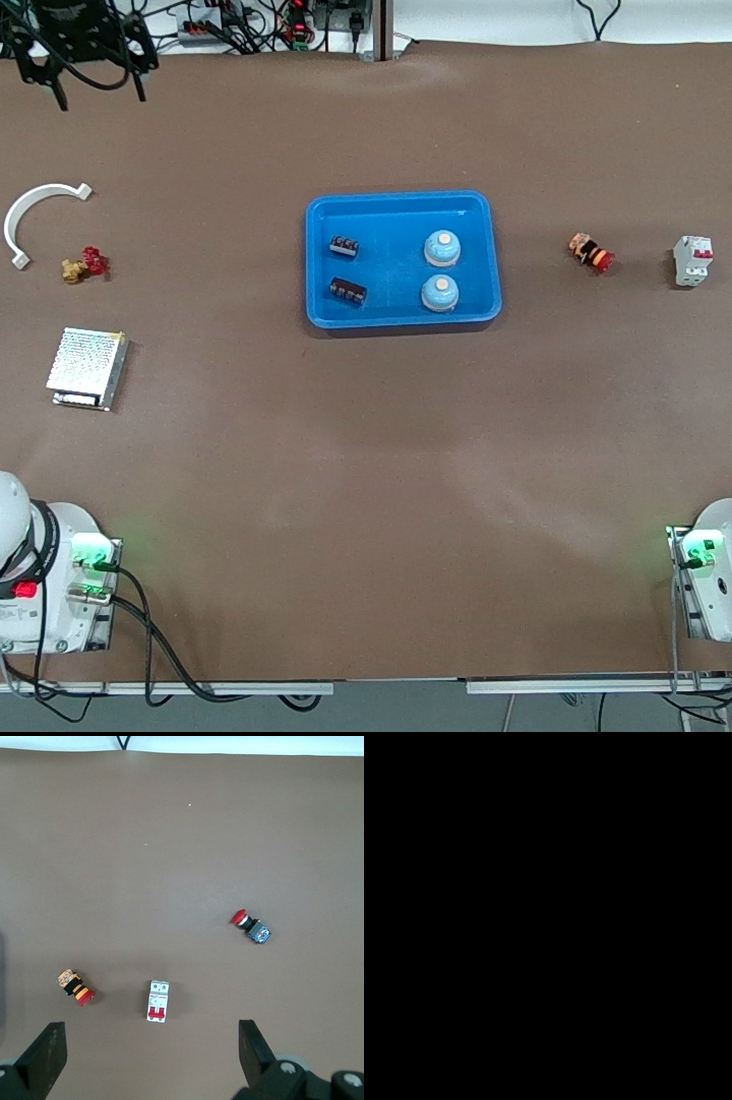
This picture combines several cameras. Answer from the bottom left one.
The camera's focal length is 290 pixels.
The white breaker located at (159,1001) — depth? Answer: 559 millimeters
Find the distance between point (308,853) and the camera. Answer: 644 millimeters
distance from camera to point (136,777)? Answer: 630 millimeters
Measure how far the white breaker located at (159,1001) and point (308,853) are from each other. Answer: 445 millimeters
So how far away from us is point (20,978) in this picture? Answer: 609 millimeters
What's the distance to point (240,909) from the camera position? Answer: 634 millimeters
